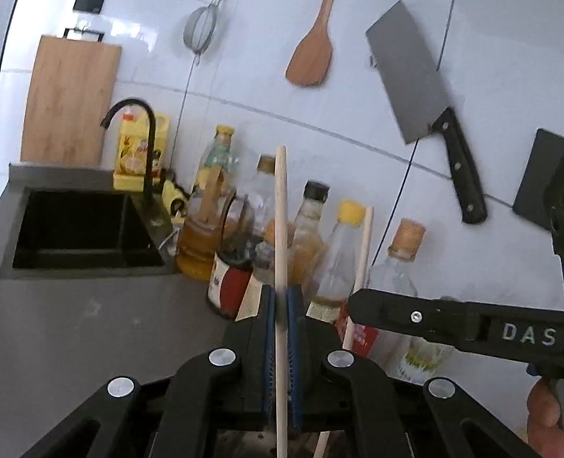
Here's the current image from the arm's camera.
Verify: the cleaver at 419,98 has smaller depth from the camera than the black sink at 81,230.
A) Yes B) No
A)
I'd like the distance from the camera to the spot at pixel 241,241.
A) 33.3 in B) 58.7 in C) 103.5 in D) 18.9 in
D)
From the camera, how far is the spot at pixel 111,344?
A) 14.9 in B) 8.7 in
A)
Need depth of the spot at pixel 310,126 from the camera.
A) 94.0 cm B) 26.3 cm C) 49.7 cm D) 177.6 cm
C)
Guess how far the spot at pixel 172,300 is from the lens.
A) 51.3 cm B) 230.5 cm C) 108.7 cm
A)
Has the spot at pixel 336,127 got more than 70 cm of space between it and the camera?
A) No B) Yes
A)
